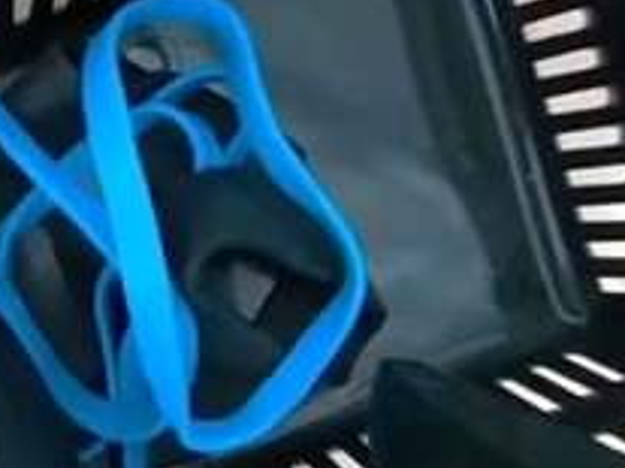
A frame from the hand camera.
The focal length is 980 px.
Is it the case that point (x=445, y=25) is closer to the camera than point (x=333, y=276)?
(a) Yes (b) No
b
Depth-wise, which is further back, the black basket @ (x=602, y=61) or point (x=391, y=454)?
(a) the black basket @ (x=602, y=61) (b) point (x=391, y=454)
a
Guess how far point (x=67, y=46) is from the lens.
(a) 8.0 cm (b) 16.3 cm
b
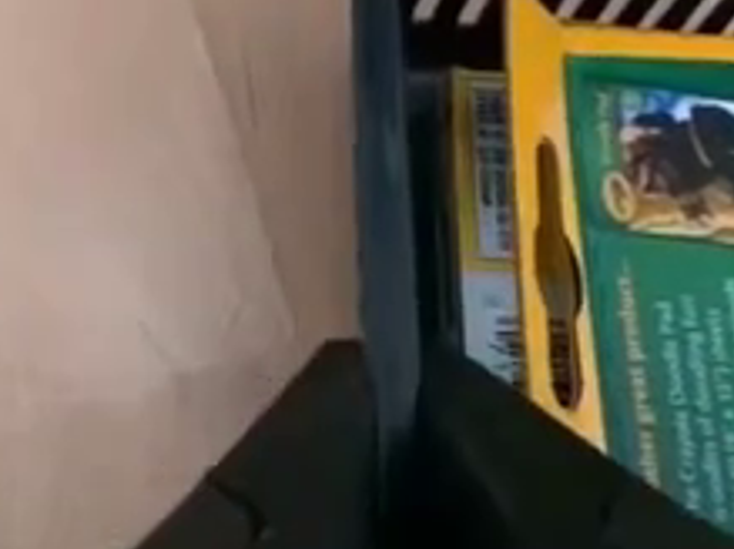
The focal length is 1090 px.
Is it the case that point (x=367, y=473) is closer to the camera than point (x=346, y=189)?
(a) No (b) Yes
b
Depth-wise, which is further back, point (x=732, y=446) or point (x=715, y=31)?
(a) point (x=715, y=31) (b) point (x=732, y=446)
a
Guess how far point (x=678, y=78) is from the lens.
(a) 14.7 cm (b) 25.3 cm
a
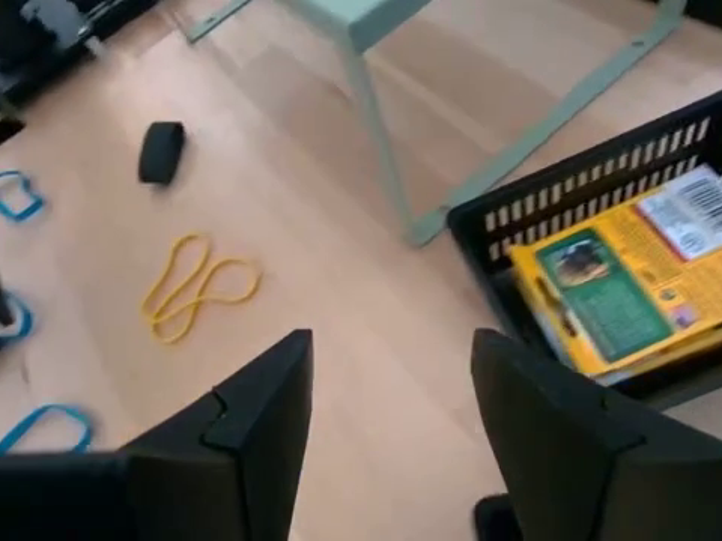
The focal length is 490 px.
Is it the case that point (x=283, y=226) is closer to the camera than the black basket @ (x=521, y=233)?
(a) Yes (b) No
b
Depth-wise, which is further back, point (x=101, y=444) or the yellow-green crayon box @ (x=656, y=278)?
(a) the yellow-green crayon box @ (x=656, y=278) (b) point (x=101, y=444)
b
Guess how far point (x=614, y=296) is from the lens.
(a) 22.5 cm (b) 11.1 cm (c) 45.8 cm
a
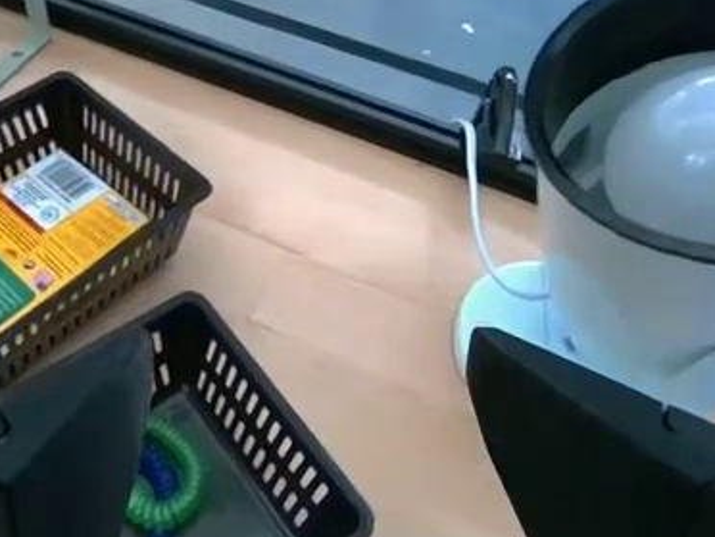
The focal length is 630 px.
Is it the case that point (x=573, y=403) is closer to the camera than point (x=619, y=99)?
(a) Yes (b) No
a
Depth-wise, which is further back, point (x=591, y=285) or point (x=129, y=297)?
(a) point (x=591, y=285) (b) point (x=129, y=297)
b
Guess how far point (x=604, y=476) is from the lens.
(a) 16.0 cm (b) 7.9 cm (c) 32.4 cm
b
